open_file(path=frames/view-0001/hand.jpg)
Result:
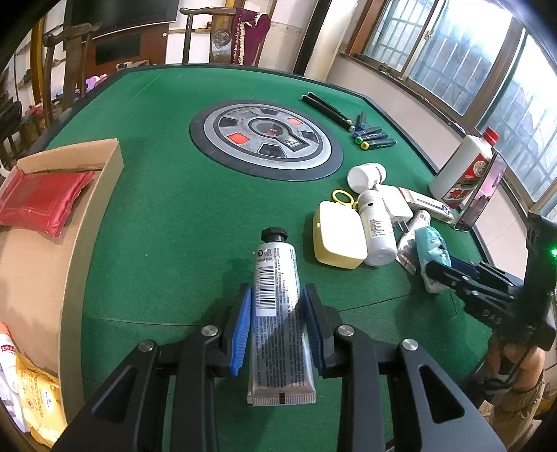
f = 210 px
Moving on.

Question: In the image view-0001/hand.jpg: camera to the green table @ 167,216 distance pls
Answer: 17.1 centimetres

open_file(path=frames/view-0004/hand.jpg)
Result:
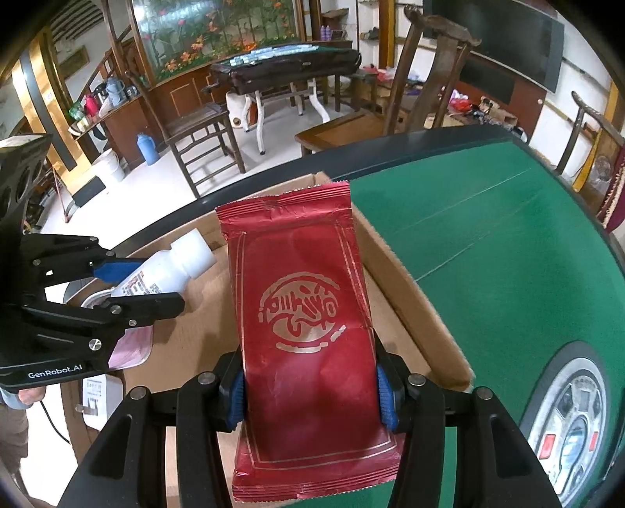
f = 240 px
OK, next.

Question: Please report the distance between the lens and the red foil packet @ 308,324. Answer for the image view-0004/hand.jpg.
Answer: 9.7 centimetres

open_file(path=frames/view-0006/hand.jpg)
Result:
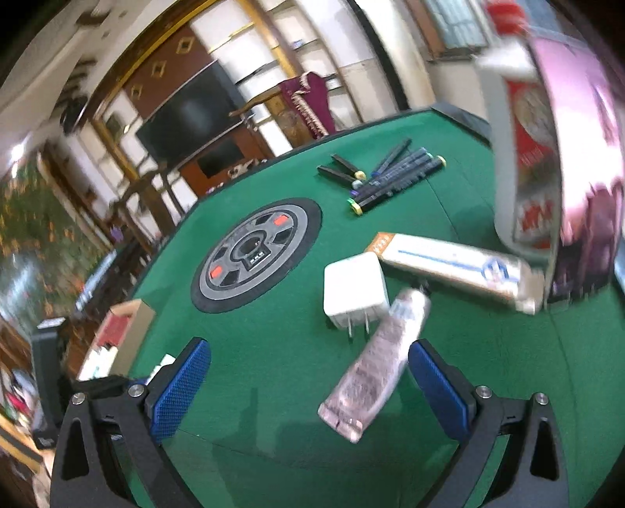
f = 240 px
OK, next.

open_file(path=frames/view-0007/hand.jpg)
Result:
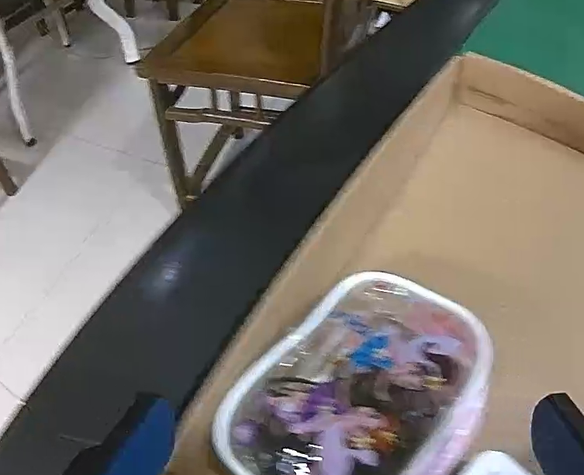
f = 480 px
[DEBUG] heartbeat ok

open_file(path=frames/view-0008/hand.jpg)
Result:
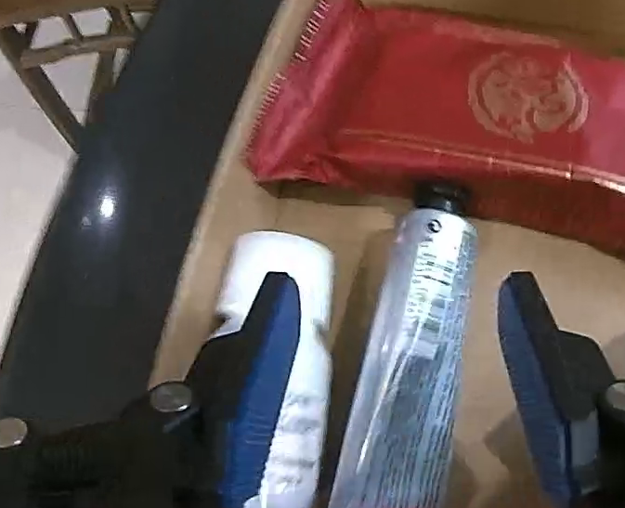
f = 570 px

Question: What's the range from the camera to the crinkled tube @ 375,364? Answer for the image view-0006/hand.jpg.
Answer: 13.7 centimetres

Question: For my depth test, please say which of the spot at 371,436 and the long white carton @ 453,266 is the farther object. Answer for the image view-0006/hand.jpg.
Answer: the long white carton @ 453,266

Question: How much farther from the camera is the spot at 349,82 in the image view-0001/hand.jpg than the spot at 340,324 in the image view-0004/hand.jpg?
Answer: 139.4 centimetres

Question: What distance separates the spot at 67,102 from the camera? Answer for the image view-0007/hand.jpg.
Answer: 173.2 centimetres

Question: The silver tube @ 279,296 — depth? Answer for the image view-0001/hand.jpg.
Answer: 10.9 centimetres

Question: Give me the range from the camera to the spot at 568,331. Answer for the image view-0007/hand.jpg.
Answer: 19.7 centimetres

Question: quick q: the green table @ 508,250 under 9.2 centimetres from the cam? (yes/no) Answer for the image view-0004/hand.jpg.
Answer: no

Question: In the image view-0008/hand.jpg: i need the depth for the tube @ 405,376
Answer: 14.6 centimetres

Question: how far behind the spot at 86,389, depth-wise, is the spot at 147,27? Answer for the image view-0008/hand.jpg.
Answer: 5.8 centimetres

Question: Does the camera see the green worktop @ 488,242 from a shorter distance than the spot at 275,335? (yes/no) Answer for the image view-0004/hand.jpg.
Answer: no

